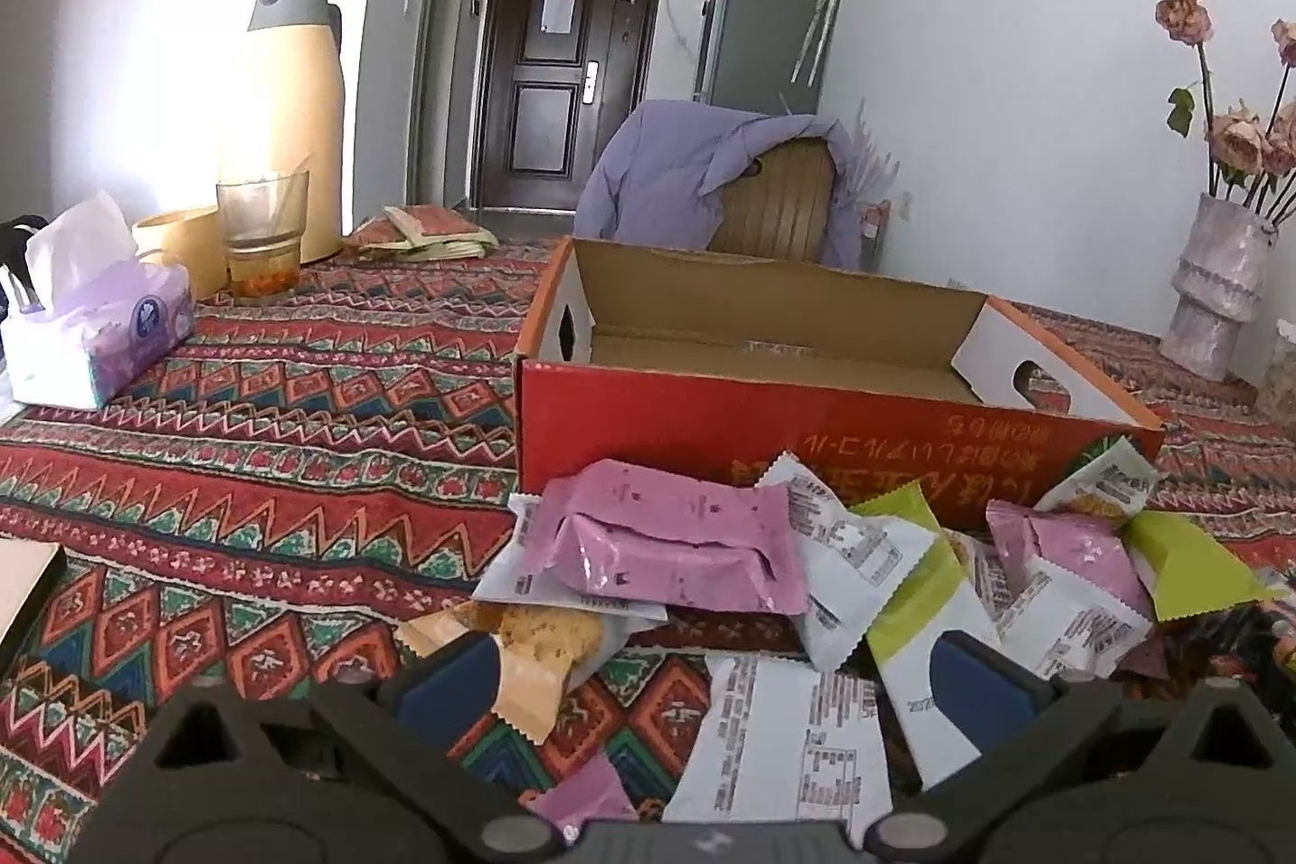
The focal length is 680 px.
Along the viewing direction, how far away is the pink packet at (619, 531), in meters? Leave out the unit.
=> 0.215
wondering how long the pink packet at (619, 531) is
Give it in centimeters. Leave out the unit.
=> 8.9
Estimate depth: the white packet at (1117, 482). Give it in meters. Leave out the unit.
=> 0.279
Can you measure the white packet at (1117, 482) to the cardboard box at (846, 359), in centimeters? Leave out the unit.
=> 25.4
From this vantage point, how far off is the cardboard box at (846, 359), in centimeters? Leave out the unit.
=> 49.8
